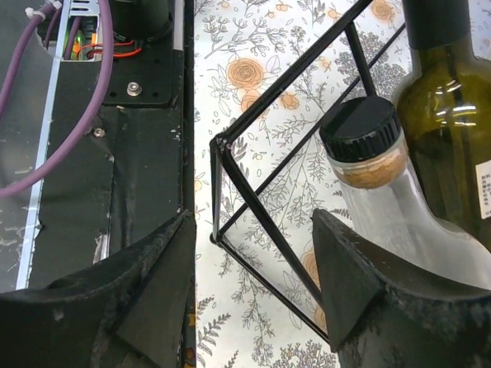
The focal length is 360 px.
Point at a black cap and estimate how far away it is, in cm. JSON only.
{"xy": [360, 124], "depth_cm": 12.8}
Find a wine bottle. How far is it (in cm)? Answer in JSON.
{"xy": [459, 100], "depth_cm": 18.1}
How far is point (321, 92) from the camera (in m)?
0.39
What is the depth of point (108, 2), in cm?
31.9
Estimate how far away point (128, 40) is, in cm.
36.4
